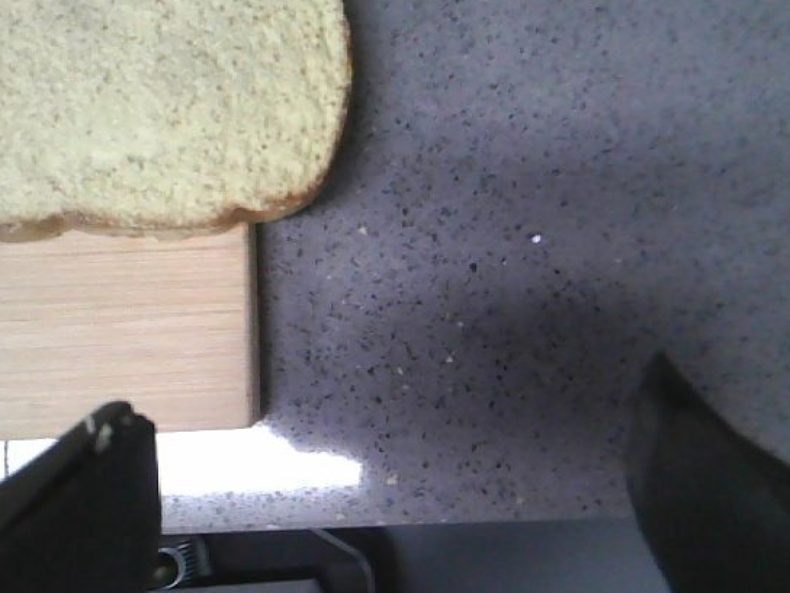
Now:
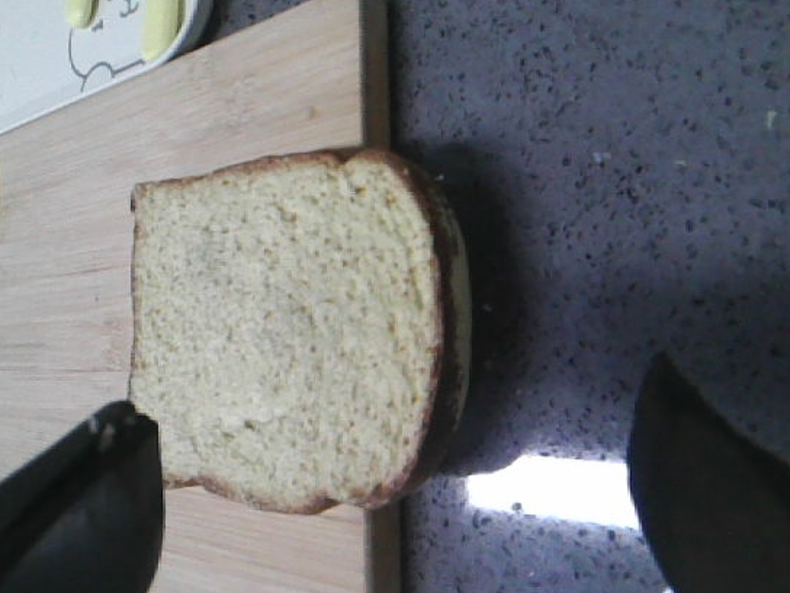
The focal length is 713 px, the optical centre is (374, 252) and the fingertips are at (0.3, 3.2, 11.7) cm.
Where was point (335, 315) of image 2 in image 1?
[244, 60]
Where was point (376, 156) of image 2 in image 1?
out of view
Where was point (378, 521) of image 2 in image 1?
[252, 247]
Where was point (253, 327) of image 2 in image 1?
[141, 69]
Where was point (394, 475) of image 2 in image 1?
[307, 183]
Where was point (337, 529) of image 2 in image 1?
[213, 256]
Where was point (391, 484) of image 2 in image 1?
[304, 189]
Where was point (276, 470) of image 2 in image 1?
[174, 193]
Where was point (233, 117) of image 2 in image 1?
out of view
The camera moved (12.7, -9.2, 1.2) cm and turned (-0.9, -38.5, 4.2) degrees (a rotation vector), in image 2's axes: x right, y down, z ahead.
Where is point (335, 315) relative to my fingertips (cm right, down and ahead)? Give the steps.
In image 1: (244, 60)
Lens distortion: small
With the camera's turn undone = (244, 60) rotated by (0.9, 38.5, -4.2) degrees = (739, 18)
Shift in x = 739 − 335 = 404 px
Pixels from centre = 739 − 374 = 365 px
Depth = (focal length × move right − pixels from centre × move ahead) ÷ shift = (713 × 12.7 − 365 × 1.2) ÷ 404 = (9055.1 − 438) ÷ 404 = 8617.1 ÷ 404 = 21.3 cm
Right of the camera = (x − centre x) × depth ÷ focal length = (335 − 374) × 21.3 ÷ 713 = -1.2 cm
Down from the camera = (y − centre y) × depth ÷ focal length = (315 − 252) × 21.3 ÷ 713 = 1.9 cm
From the fingertips = (right, down, depth) − fingertips = (-1.2, 1.9, 21.3) − (0.3, 3.2, 11.7) = (-1.5, -1.3, 9.6) cm
Between the fingers? no
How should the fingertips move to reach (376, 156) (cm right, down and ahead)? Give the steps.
In image 1: out of view, so can't triangulate
Estimated depth ≈ 20.9 cm
Right of the camera = (x − centre x) × depth ÷ focal length = (376 − 374) × 20.9 ÷ 713 = 0.1 cm
Down from the camera = (y − centre y) × depth ÷ focal length = (156 − 252) × 20.9 ÷ 713 = -2.8 cm
From the fingertips = (right, down, depth) − fingertips = (0.1, -2.8, 20.9) − (0.3, 3.2, 11.7) = (-0.2, -6.0, 9.2) cm
Between the fingers? no
